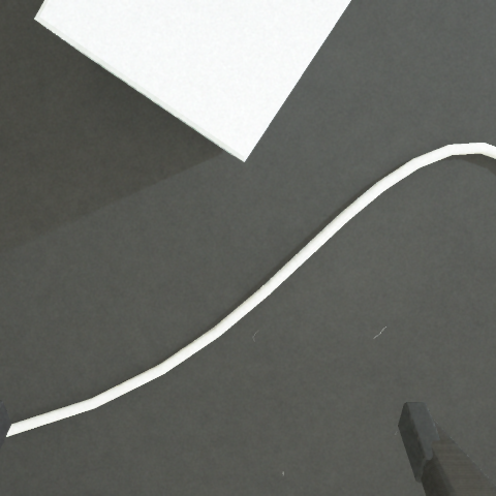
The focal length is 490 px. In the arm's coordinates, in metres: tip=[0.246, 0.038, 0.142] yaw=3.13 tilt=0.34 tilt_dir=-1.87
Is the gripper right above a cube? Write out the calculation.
Cube: at (202, 55)
Where the gripper would land: (198, 317)
Offset right in the picture ≈ 0.001 m
Offset up in the picture ≈ 0.094 m
Picture right, in the arm's axes = (cos(yaw), sin(yaw)) = (cos(3.13), sin(3.13)) = (-1.000, 0.012)
Picture up, in the arm's axes = (-sin(yaw), cos(yaw)) = (-0.012, -1.000)
Move = offset right × picture right + offset up × picture up = 0.001 × (-1.000, 0.012) + 0.094 × (-0.012, -1.000) = (-0.002, -0.094) m
New position = tip + move = (0.246, 0.038) + (-0.002, -0.094) = (0.244, -0.056) m
Length of the move = √((-0.002)² + (-0.094)²) = 0.094 m
Lined up (within 0.02 m)? 0.094 ≥ 0.02, so no
